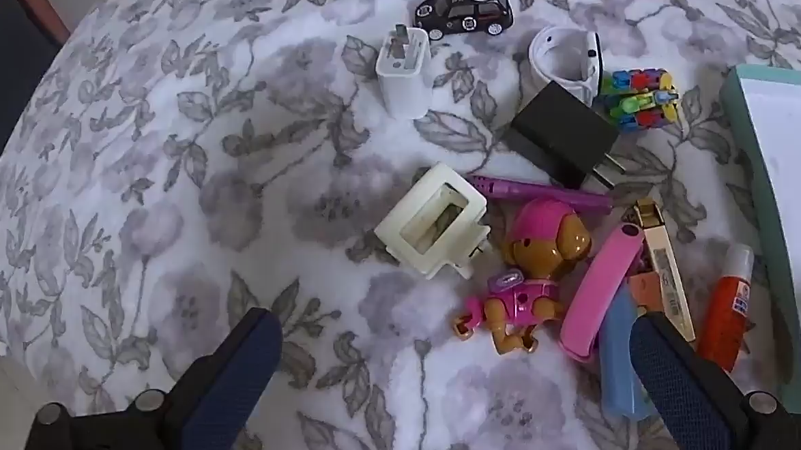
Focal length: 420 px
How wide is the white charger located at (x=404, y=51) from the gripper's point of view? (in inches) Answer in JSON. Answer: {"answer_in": 1.2}
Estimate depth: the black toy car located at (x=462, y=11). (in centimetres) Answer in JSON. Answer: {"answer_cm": 27.8}
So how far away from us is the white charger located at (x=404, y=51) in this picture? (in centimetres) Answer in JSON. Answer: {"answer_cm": 23.8}
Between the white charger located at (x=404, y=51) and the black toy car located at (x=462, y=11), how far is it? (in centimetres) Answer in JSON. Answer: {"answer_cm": 6.9}
